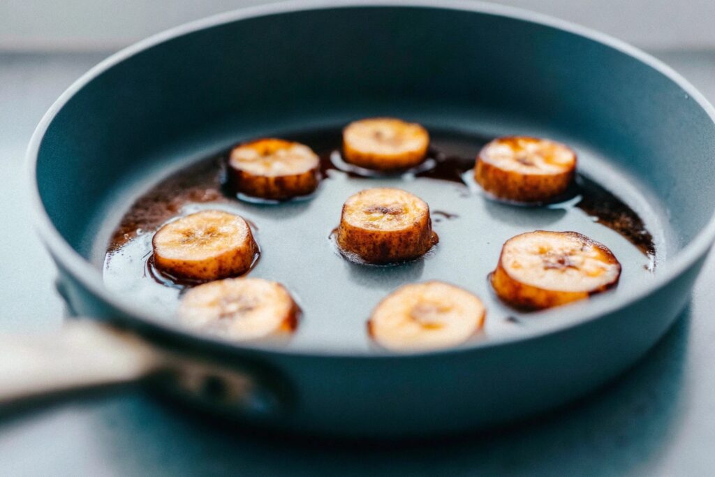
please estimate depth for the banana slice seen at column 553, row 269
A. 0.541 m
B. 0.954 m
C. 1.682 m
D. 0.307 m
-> D
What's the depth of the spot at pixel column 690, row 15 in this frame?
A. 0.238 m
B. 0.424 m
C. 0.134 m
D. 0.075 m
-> B
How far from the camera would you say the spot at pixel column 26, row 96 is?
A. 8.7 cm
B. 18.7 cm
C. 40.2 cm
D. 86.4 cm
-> C
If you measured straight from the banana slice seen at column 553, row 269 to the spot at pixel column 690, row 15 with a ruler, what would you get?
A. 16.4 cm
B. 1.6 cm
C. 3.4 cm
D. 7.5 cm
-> A
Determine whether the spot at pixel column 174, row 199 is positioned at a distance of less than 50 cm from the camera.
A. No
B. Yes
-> B
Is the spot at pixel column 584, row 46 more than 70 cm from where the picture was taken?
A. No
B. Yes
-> A
